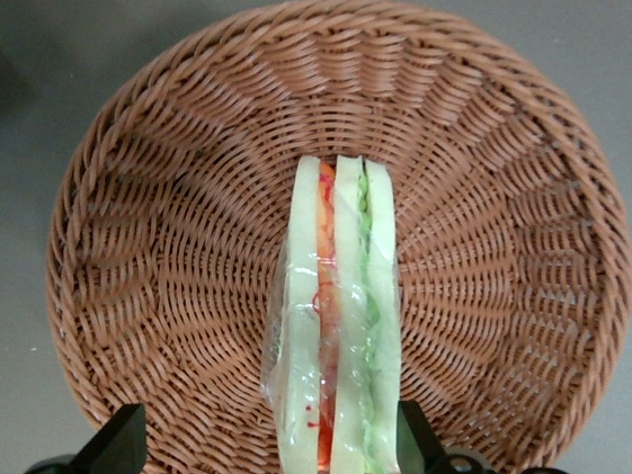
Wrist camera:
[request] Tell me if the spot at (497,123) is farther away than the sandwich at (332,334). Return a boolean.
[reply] True
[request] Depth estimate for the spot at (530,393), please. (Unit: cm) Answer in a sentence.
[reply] Along the camera's viewing axis, the spot at (530,393) is 24.4 cm out.
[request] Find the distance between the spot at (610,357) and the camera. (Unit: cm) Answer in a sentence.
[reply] The distance between the lens and the spot at (610,357) is 21.7 cm.
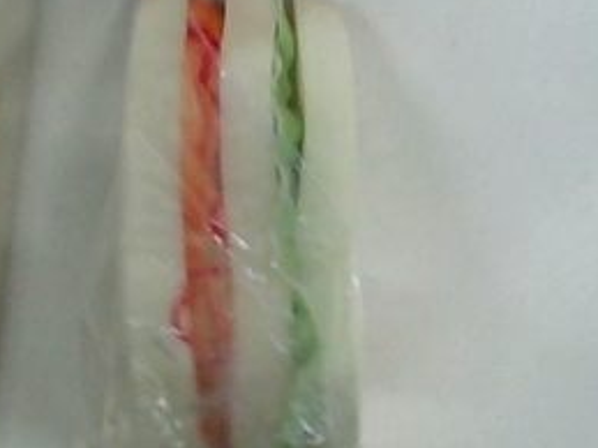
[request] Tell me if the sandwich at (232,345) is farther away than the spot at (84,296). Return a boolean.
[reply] False
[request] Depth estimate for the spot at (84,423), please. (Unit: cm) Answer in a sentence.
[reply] Along the camera's viewing axis, the spot at (84,423) is 25.3 cm out.
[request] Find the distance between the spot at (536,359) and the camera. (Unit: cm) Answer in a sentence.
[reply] The distance between the lens and the spot at (536,359) is 24.6 cm.
